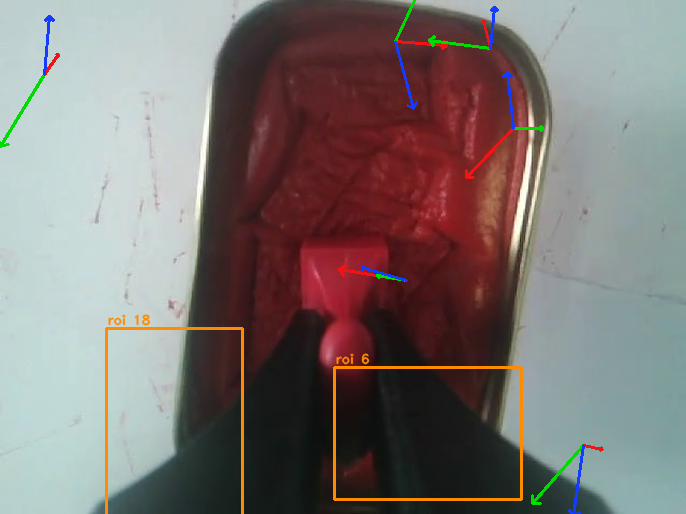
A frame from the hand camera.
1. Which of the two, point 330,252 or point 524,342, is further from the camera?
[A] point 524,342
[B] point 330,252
A
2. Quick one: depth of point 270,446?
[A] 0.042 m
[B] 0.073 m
B
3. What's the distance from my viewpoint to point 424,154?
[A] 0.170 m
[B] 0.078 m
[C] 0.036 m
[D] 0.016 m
A
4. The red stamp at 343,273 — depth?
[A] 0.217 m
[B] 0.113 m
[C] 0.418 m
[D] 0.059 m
B
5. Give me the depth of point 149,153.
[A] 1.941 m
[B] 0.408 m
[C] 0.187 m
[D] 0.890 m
C
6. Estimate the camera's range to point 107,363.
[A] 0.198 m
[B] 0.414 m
A
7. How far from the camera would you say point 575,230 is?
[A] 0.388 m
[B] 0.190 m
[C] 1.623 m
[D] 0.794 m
B
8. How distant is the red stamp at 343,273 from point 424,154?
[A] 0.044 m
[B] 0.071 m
B
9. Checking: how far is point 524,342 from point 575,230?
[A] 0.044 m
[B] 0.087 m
A
